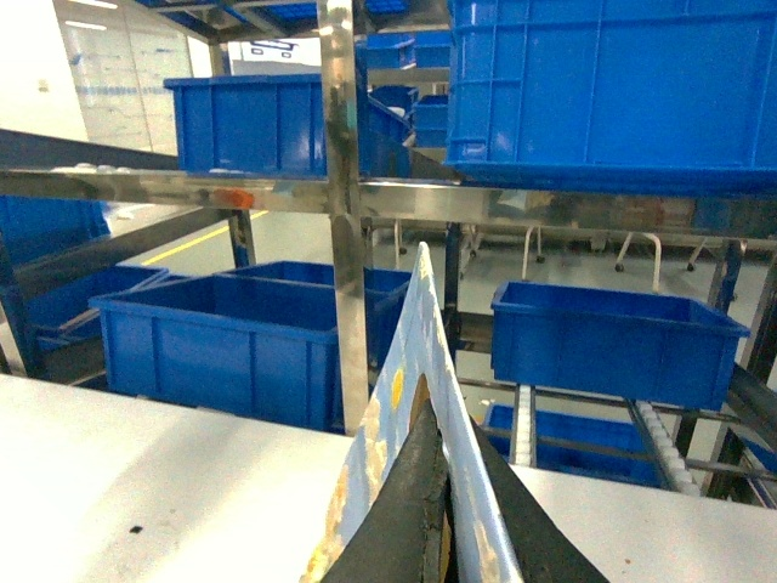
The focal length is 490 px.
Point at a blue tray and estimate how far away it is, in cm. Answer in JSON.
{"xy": [646, 346], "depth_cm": 95.4}
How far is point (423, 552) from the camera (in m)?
0.06
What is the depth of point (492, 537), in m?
0.07
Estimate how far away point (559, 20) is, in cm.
44.2
